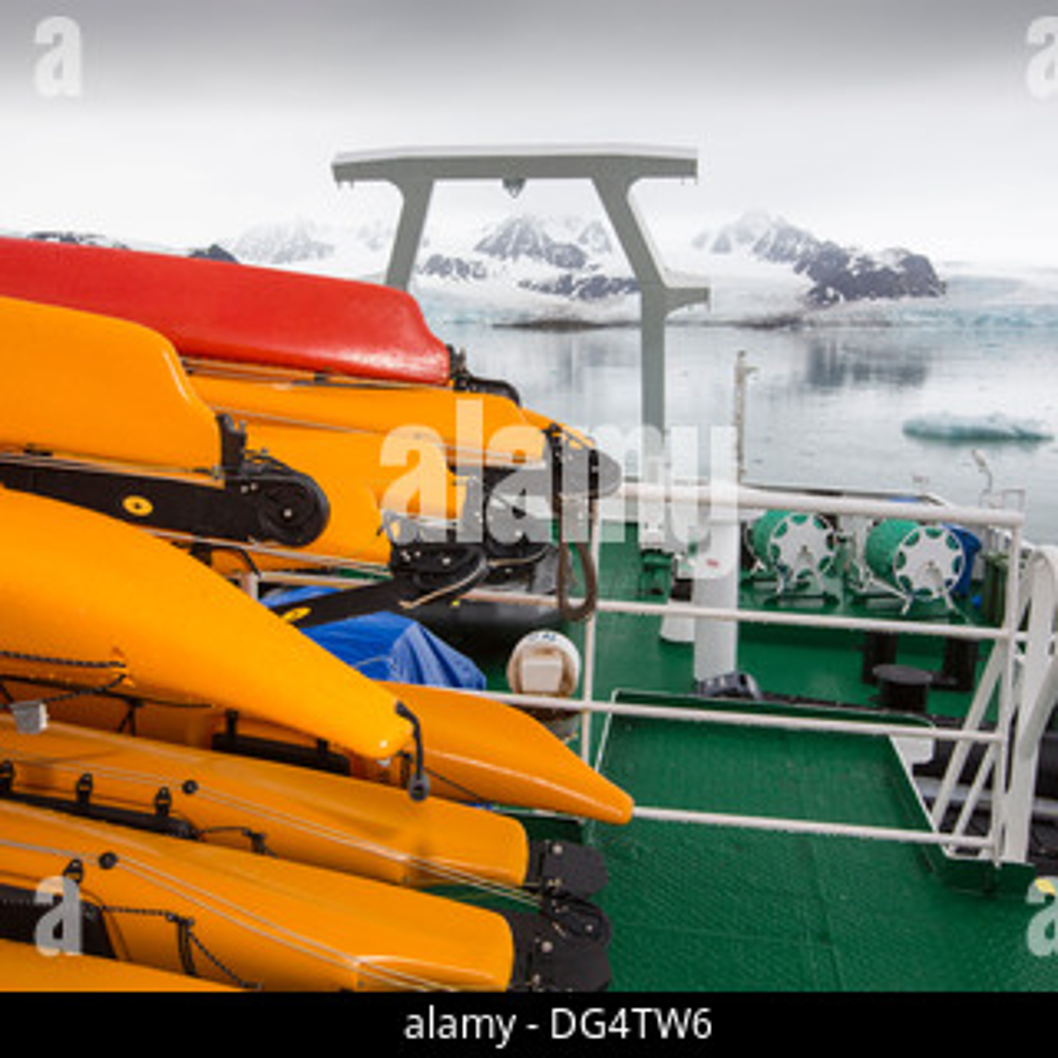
> how far away is the yellow kayak at pixel (444, 725) from the camera in this shot
2.54 metres
